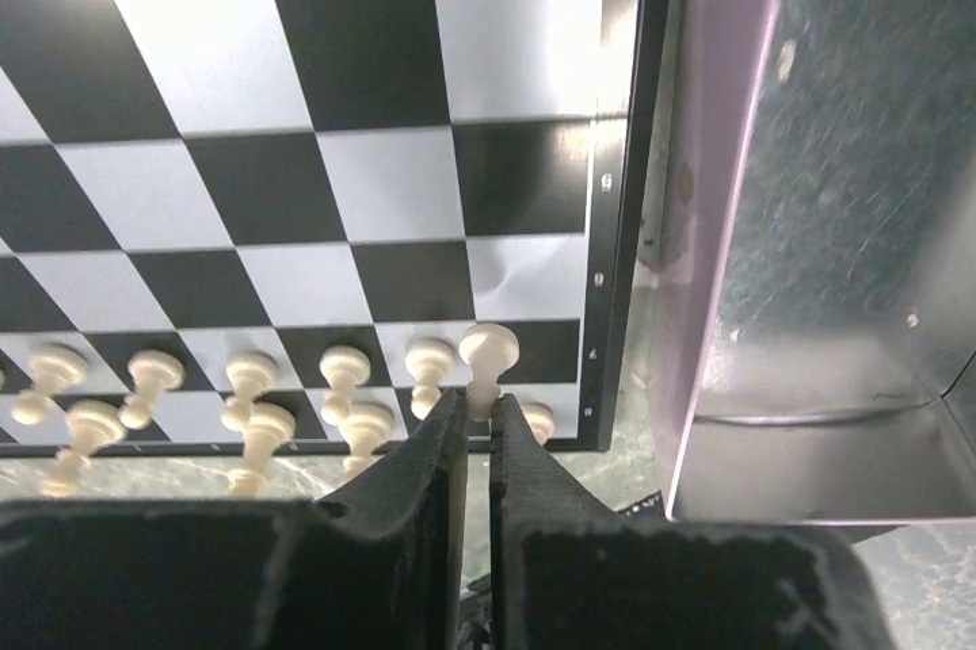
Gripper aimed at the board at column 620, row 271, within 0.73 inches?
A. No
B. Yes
A. No
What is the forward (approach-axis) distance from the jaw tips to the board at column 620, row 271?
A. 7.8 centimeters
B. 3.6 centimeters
B. 3.6 centimeters
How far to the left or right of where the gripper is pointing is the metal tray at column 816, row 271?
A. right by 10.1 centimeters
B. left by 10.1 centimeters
A. right by 10.1 centimeters
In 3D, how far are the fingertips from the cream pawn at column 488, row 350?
1.2 centimeters
